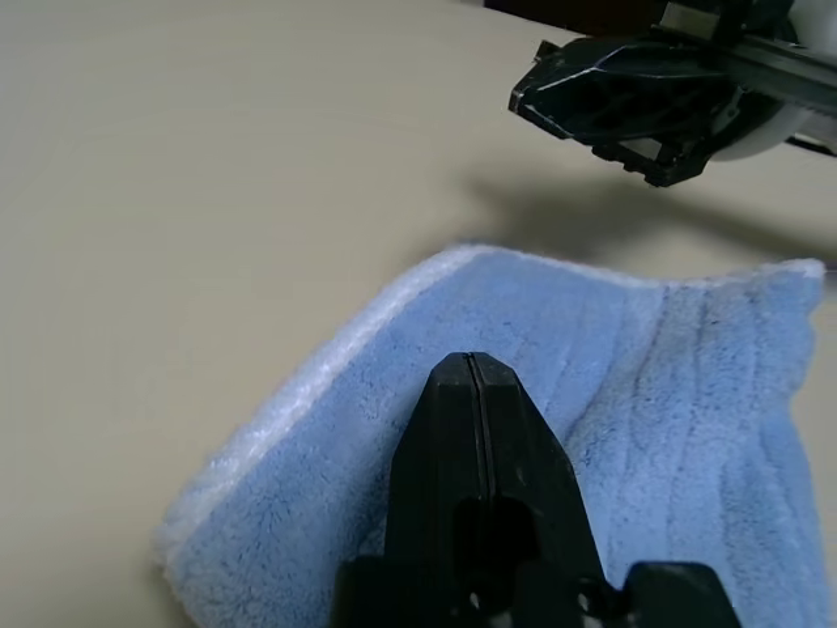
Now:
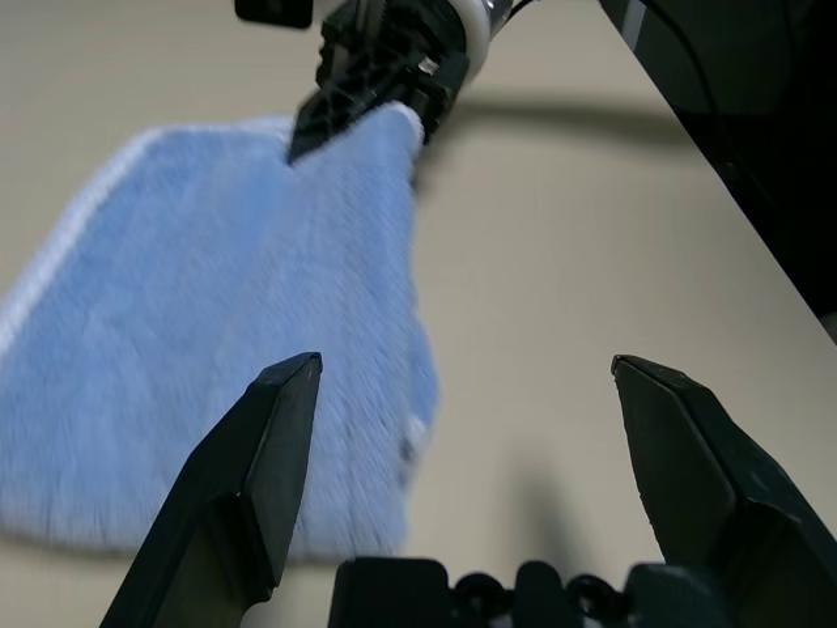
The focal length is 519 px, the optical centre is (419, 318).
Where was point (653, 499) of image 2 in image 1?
on the gripper
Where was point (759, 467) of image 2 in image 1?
on the gripper
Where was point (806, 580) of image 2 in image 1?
on the gripper
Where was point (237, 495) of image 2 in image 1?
on the gripper
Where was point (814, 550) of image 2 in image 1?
on the gripper
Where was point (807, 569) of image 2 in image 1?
on the gripper
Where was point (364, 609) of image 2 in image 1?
on the gripper
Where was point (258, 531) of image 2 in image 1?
on the gripper
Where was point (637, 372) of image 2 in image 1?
on the gripper
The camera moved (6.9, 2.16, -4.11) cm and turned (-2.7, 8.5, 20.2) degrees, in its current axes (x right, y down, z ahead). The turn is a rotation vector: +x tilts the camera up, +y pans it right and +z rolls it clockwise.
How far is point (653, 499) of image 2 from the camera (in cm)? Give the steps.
Same point in image 1: it moves with the camera, so can't triangulate
Estimated depth ≈ 10.0 cm
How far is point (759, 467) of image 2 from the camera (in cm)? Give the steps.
Same point in image 1: it moves with the camera, so can't triangulate
Estimated depth ≈ 7.8 cm
